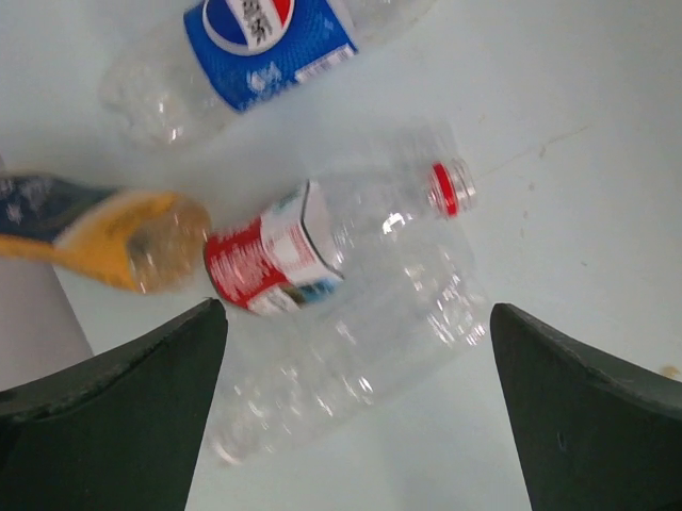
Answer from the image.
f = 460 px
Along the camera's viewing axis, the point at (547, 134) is 24.3 cm out.
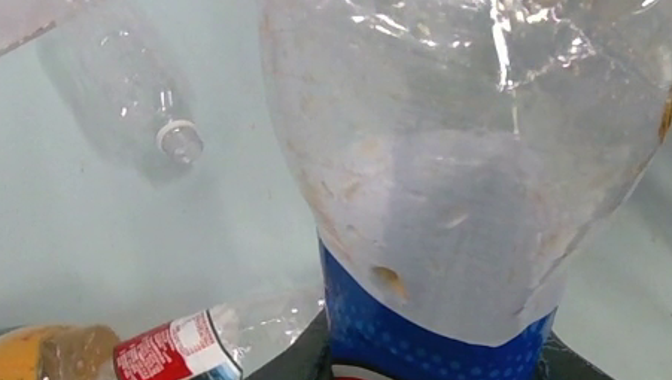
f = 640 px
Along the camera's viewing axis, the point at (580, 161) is 7.4 cm out.
